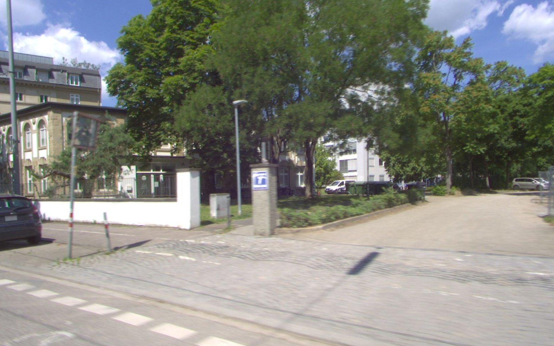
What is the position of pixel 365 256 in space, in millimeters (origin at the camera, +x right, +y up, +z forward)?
(1838, -1670, 7236)

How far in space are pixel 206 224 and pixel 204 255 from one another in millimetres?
4881

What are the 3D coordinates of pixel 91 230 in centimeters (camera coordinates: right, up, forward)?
(-649, -193, 1208)

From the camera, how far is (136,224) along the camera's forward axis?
12.7 metres

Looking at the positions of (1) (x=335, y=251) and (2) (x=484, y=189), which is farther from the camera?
(2) (x=484, y=189)

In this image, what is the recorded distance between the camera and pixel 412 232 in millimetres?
10345

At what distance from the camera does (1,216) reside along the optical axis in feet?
29.2

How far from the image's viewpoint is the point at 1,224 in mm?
8820

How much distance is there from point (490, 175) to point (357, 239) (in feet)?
152

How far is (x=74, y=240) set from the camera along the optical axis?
9.94 m

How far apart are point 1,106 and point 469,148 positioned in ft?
187

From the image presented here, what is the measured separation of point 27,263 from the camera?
7.33m

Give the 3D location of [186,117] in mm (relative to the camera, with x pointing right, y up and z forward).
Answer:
(-4857, 2857, 18877)

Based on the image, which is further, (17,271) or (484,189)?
(484,189)

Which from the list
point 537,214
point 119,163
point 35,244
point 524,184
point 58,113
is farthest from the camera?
point 524,184

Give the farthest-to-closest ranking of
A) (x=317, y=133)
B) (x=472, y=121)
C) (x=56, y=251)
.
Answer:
1. (x=472, y=121)
2. (x=317, y=133)
3. (x=56, y=251)

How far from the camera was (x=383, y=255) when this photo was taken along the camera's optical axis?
715 centimetres

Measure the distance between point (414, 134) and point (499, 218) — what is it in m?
6.62

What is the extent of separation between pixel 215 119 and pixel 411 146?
433 inches

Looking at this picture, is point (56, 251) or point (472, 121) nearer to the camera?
point (56, 251)

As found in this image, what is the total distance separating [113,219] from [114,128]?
40.7 ft

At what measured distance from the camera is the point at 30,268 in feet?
22.6

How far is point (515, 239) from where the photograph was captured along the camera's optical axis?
28.8 feet
